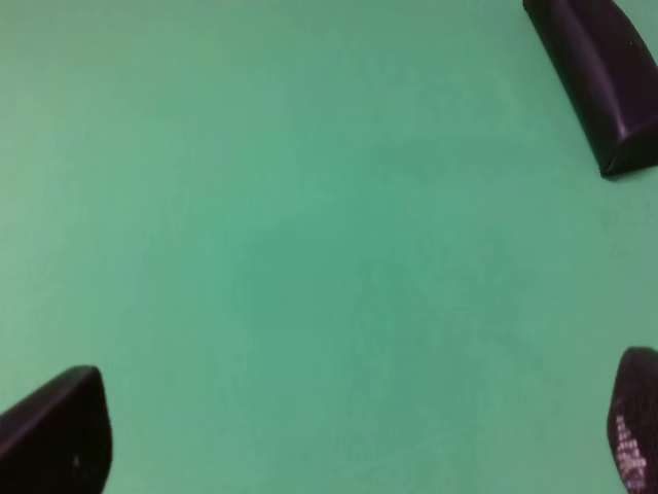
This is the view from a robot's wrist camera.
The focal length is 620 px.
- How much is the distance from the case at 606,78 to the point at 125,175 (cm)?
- The distance is about 33.7 centimetres.
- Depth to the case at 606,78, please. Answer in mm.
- Approximately 429 millimetres.
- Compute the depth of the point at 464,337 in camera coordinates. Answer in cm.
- About 37.1 centimetres.
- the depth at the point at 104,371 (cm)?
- Depth: 36.7 centimetres.
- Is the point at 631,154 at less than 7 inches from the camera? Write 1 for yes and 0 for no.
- 0
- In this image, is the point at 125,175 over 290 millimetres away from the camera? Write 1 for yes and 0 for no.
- 1
